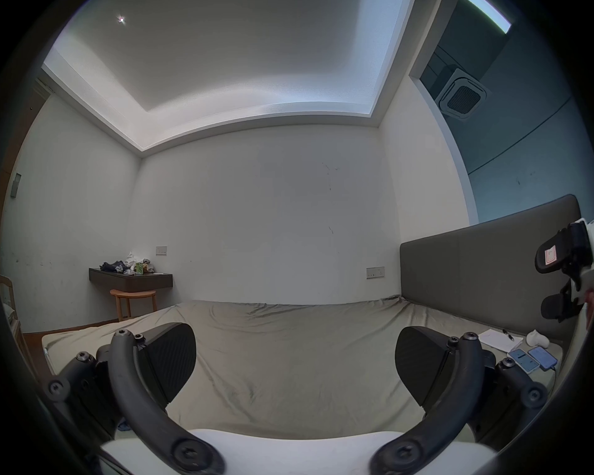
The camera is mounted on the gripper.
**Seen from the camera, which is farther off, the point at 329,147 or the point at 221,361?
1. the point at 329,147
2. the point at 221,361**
1

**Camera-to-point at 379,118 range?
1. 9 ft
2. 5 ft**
2

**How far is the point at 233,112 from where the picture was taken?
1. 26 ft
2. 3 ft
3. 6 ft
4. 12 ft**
3

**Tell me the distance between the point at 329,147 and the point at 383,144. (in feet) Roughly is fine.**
2 ft

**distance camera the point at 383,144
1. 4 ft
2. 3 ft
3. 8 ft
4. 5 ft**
4

